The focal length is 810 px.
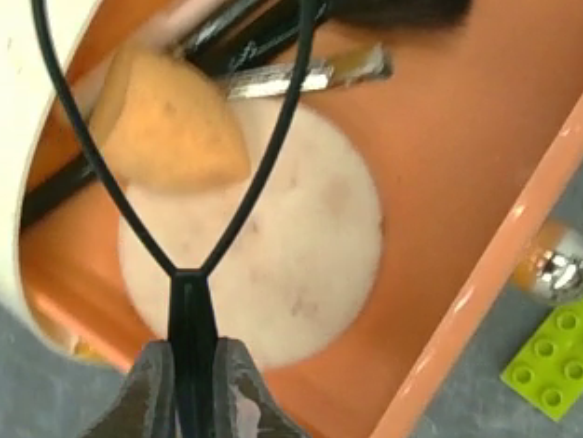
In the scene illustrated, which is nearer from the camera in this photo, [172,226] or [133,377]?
[133,377]

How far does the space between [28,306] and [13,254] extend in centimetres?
2.7

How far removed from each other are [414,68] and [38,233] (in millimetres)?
142

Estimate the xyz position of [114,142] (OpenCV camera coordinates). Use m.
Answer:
(-0.052, -0.022, 0.232)

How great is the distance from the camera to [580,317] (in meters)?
0.38

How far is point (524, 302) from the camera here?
1.343 feet

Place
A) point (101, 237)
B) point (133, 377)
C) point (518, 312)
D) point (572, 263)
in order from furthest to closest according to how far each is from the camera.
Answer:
point (518, 312)
point (101, 237)
point (572, 263)
point (133, 377)

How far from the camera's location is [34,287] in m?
0.26

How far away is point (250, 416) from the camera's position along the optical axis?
10.0cm

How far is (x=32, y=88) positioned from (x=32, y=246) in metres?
0.08

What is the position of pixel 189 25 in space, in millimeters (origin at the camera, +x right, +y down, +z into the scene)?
(-35, -65, 272)

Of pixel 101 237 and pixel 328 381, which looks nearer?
pixel 328 381

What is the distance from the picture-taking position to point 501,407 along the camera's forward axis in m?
0.41

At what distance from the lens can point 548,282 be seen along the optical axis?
0.705 ft

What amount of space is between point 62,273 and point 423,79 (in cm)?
13.8

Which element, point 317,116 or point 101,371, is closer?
point 317,116

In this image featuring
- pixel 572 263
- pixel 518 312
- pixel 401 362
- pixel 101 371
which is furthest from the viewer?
pixel 101 371

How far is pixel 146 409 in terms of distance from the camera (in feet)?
0.33

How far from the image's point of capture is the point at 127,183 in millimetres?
248

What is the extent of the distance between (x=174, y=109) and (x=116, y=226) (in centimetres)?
6.4

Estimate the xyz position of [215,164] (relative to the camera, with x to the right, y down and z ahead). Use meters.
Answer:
(-0.024, -0.016, 0.242)

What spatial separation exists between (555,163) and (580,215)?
0.24 m

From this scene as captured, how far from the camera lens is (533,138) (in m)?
0.25
